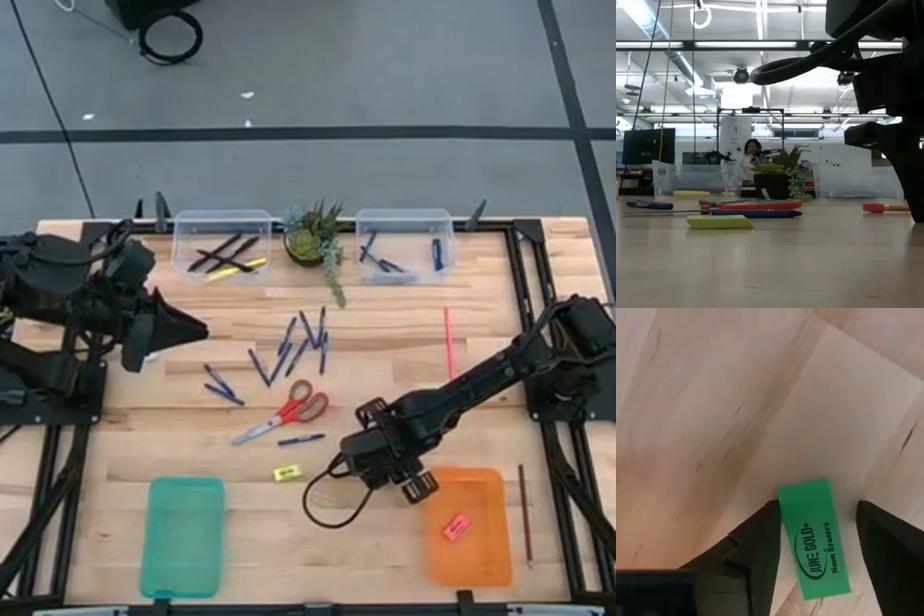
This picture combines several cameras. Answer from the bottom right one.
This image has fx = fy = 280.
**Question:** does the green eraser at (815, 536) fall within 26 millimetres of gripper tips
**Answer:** yes

